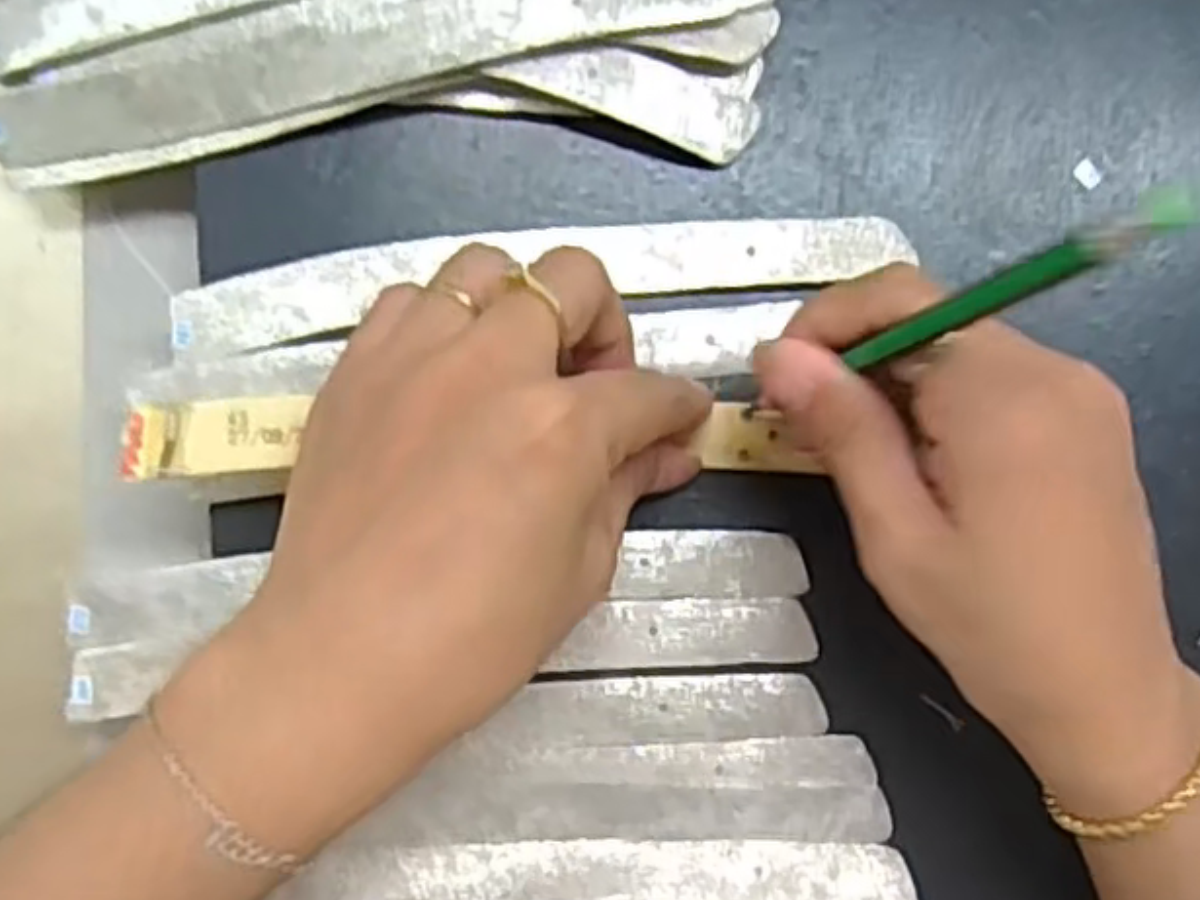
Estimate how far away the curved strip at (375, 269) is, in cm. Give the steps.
Edges: (167, 315), (903, 231)
Physical size ≈ 19.9 cm
Size in the image = √((903 − 167)² + (315 − 231)²) = 741 px
Focal length ≈ 1170 px
Depth = focal length × physical size / size in the image = 1170 × 19.9 / 741 = 31.4 cm
